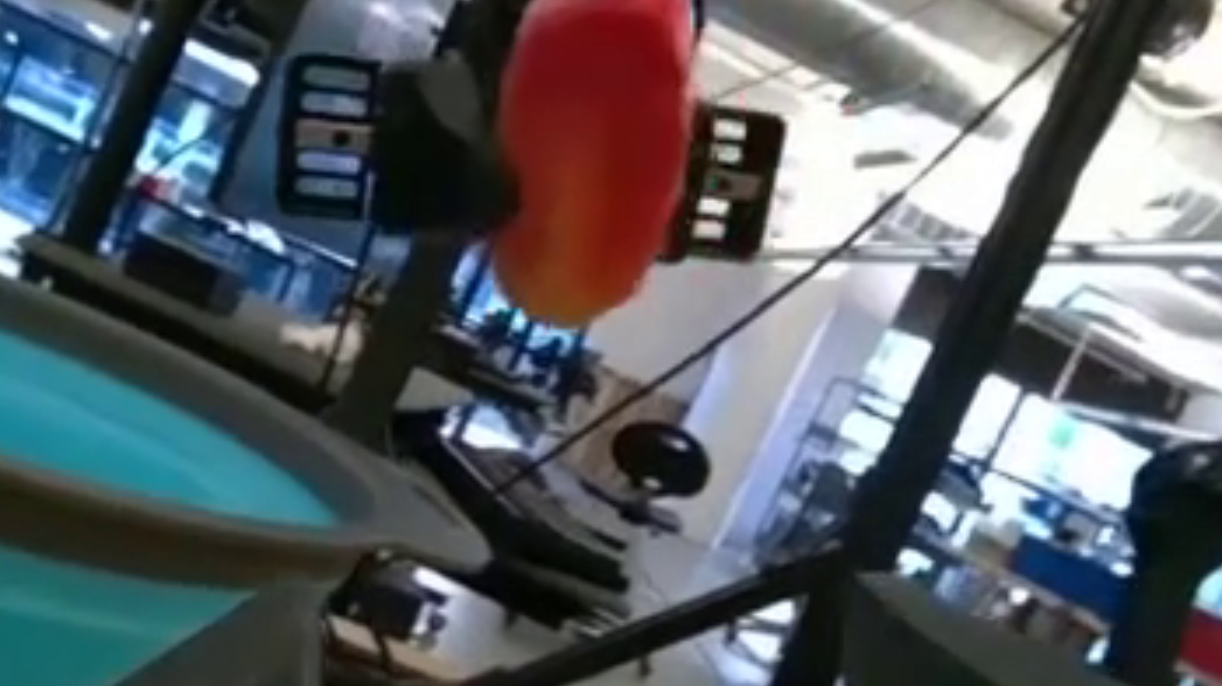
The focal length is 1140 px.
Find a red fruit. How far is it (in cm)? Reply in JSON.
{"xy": [593, 92], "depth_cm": 29.8}
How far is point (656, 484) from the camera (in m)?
4.510
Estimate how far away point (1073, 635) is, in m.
4.226
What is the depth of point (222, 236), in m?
1.275
